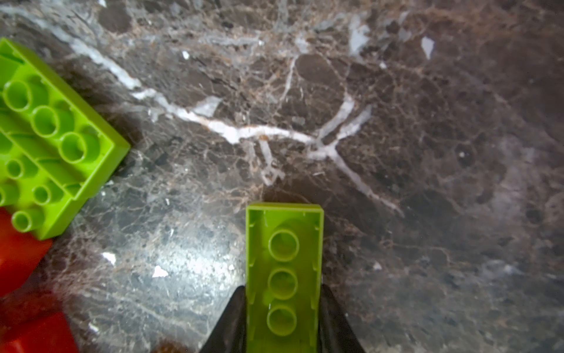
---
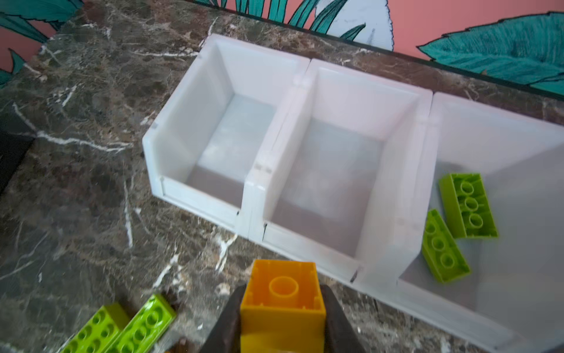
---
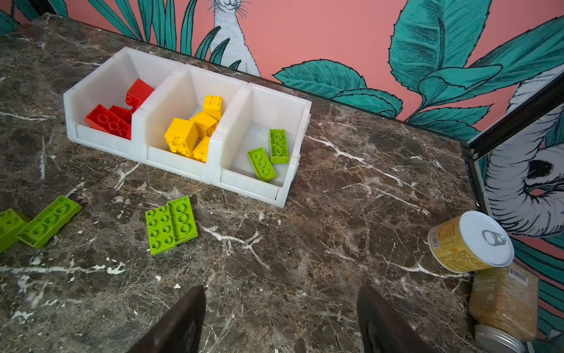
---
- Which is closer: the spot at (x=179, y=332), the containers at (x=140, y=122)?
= spot at (x=179, y=332)
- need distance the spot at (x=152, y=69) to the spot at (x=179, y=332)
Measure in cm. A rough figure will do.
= 45
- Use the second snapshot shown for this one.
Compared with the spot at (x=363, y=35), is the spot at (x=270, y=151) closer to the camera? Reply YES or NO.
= YES
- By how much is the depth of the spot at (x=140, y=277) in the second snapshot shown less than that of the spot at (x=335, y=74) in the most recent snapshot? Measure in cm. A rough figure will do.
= 26
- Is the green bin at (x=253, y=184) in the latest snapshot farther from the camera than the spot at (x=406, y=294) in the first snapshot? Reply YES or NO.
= YES
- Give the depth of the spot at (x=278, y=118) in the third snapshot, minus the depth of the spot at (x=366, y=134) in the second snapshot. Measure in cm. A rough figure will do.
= 14
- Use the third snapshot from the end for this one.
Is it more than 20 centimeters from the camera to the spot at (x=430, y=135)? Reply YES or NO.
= NO
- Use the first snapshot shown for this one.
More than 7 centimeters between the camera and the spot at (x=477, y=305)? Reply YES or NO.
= YES
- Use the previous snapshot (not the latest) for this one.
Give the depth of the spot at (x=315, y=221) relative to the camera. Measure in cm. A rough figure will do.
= 23
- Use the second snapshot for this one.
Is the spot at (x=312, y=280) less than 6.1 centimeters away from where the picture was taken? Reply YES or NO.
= NO
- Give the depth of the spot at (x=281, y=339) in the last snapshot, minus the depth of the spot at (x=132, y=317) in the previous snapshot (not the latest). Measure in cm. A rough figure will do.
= 4
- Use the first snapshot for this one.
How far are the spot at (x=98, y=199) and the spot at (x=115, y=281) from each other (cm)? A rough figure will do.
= 4
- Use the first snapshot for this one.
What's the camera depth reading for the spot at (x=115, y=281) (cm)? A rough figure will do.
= 11
